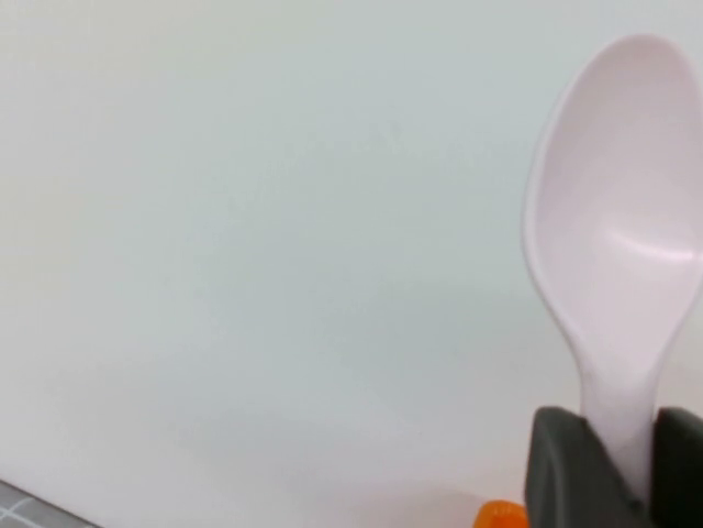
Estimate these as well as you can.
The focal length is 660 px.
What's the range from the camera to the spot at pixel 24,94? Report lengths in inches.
The depth is 22.0 inches.
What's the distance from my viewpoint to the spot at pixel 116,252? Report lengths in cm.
About 53.5 centimetres from the camera.
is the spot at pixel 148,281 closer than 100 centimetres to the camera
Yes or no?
Yes.
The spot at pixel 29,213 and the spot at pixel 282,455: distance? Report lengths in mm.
Looks like 293 millimetres.
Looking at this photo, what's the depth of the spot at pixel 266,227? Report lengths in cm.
Approximately 49.9 centimetres.
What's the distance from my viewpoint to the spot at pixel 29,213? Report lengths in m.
Depth: 0.559 metres.
